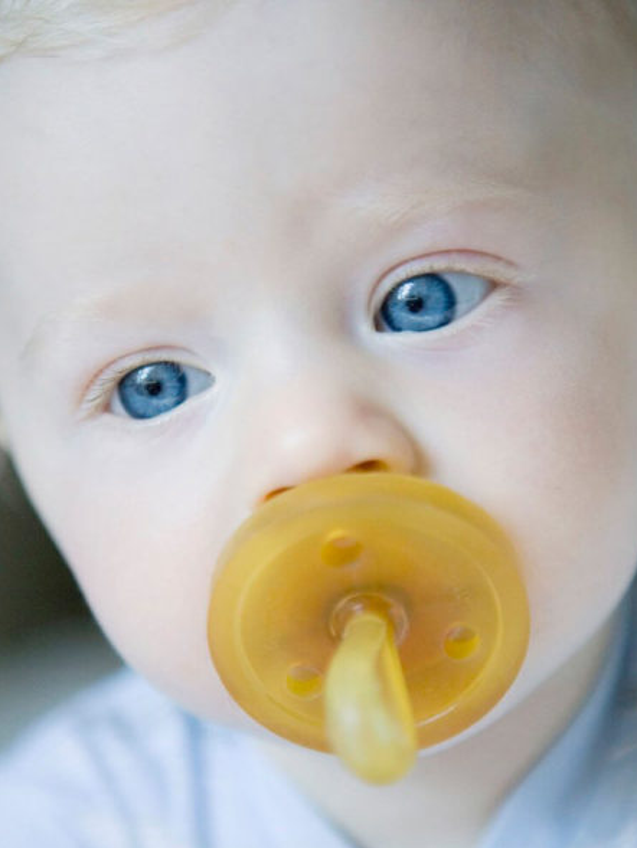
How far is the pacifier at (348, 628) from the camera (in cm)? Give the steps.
Edges: (207, 628), (530, 628)
Real size ≈ 4.5 cm
Size in pixels = 530 − 207 = 323 px
Focal length ≈ 2000 px
Depth = focal length × real size ÷ size in pixels = 2000 × 4.5 ÷ 323 = 27.9 cm
